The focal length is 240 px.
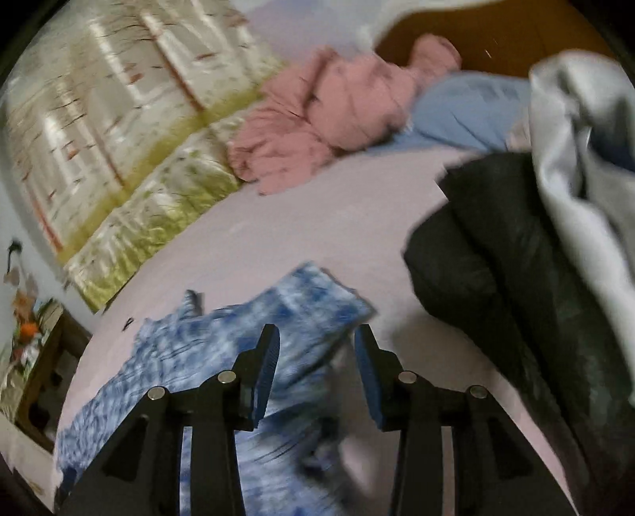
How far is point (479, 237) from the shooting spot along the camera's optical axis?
5.22 inches

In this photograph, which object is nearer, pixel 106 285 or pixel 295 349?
pixel 295 349

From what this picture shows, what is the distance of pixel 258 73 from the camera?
0.782m

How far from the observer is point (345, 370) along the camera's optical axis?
19.7 centimetres

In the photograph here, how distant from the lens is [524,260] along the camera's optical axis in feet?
0.314

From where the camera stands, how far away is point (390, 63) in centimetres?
51.1

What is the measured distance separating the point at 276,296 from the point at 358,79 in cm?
54.9

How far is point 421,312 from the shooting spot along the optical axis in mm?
201

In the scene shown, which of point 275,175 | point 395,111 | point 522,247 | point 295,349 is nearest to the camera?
point 522,247

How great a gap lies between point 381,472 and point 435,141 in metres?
0.536

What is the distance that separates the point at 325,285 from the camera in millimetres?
255

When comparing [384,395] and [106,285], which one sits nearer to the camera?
[384,395]

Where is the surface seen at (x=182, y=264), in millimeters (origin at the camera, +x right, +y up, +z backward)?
(-398, 8, -650)

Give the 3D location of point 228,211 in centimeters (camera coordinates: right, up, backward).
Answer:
(-31.3, 19.9, -80.9)

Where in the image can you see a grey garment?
(576, 159)

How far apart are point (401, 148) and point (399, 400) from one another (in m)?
0.553

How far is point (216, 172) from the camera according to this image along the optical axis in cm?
90.0

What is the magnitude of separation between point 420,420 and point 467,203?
0.140 m
